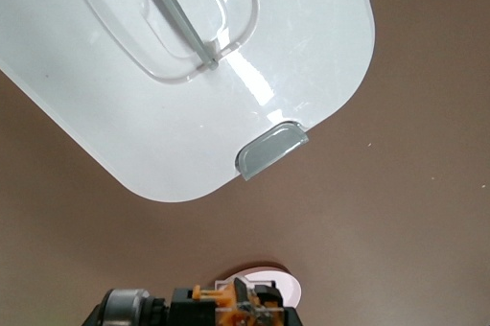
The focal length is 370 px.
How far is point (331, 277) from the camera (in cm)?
71.4
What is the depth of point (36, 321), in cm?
58.6
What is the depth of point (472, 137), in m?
0.587
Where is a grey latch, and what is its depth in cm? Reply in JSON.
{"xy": [274, 145], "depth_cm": 31.1}
